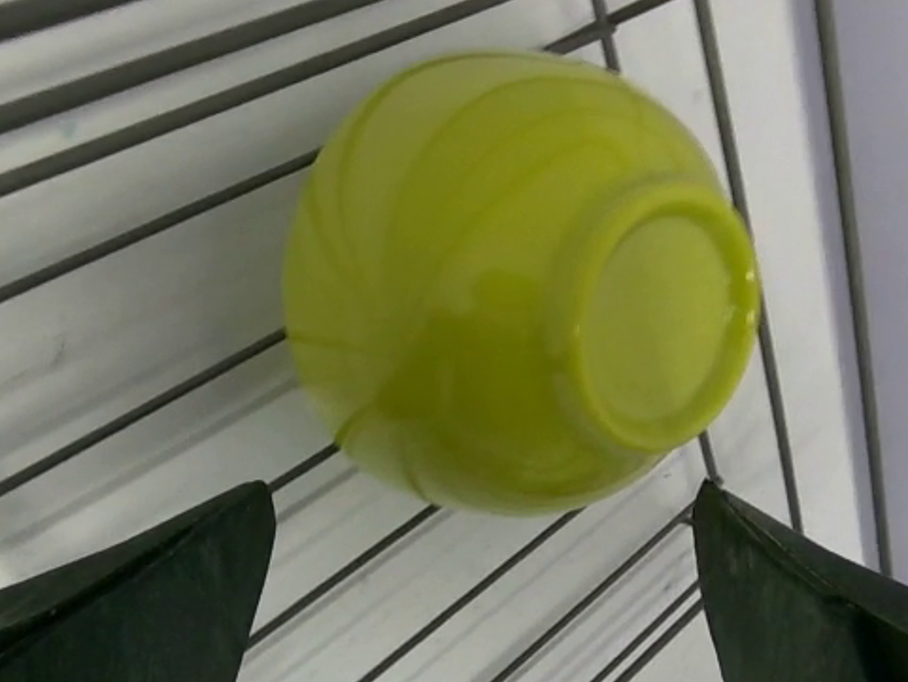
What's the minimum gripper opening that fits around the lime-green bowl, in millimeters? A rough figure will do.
95 millimeters
